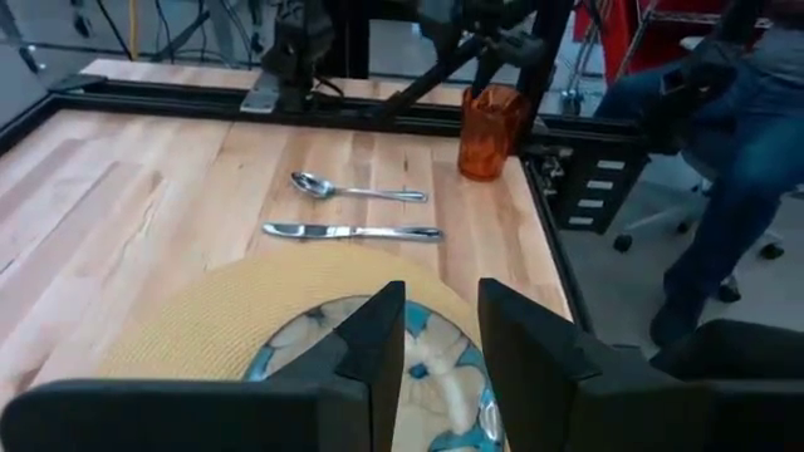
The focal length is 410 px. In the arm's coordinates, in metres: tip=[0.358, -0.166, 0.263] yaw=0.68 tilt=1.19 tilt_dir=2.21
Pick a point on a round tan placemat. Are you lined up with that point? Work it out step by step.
Round tan placemat: at (199, 338)
Spot straight below the gripper: below the image
Error right in the image ≈ -0.178 m
Error up in the image ≈ 0.146 m
Image right, in the arm's axes = (cos(yaw), sin(yaw)) = (cos(0.68), sin(0.68)) = (0.778, 0.629)
Image up, in the arm's axes = (-sin(yaw), cos(yaw)) = (-0.629, 0.778)
Move = error right × image right + error up × image up = -0.178 × (0.778, 0.629) + 0.146 × (-0.629, 0.778) = (-0.230, 0.002) m
Target = tip + move = (0.358, -0.166) + (-0.230, 0.002) = (0.128, -0.164) m
Length of the move = √((-0.230)² + 0.002²) = 0.230 m
Lined up (within 0.02 m)? 0.230 ≥ 0.02, so no
